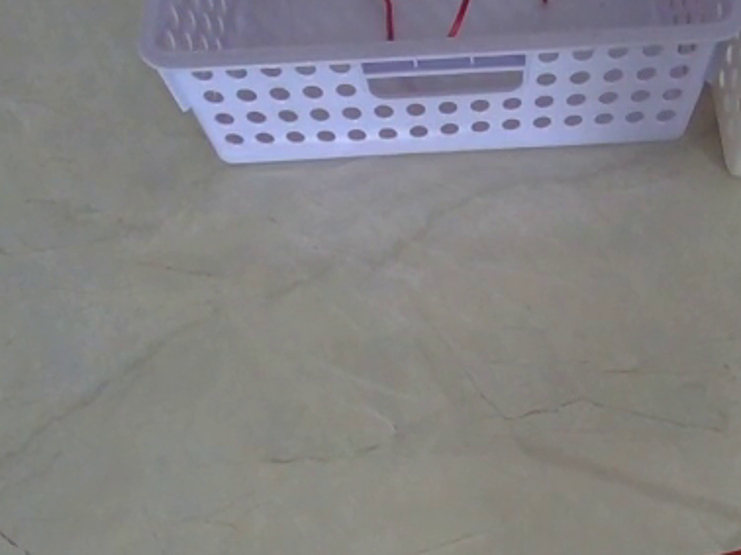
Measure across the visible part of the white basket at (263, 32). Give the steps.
Real span ≈ 24.5 cm
Edge pixels: (144, 29), (738, 29)
Span in the image = 738 − 144 = 594 px
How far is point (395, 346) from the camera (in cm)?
35.0
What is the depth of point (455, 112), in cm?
35.4
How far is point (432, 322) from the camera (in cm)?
35.4
